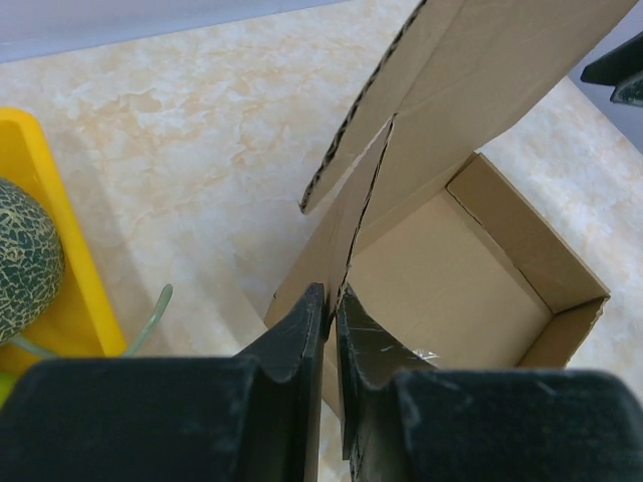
Input: In this picture, how far from the camera is the spot at pixel x=244, y=194?
Output: approx. 364 millimetres
Input: Quick one: depth of the spot at pixel x=251, y=21?
Output: approx. 468 millimetres
Input: In three-dimensional space, how far apart are the spot at pixel x=601, y=70 and the spot at pixel x=251, y=21?
Output: approx. 372 millimetres
Input: How far apart, point to point, are the spot at pixel x=375, y=61 and the spot at pixel x=244, y=194?
Output: approx. 278 millimetres
Input: Distance of the spot at pixel x=264, y=266 relative to the spot at pixel x=389, y=267?
Output: approx. 120 millimetres
